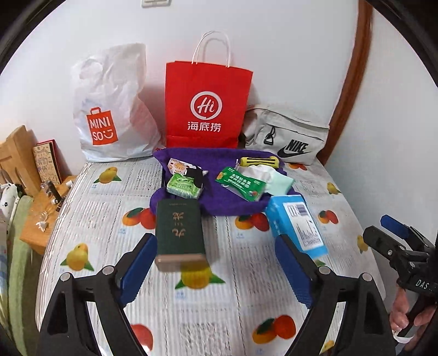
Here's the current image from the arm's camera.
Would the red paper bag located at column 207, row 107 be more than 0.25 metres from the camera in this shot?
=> Yep
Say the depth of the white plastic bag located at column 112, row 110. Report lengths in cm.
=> Its depth is about 30.1 centimetres.
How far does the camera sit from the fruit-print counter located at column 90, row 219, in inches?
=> 11.7 inches.
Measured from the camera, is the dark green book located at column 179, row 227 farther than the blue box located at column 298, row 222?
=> Nope
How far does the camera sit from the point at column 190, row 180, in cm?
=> About 38.0 centimetres.
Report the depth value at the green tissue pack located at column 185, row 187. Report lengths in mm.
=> 365 millimetres or so.
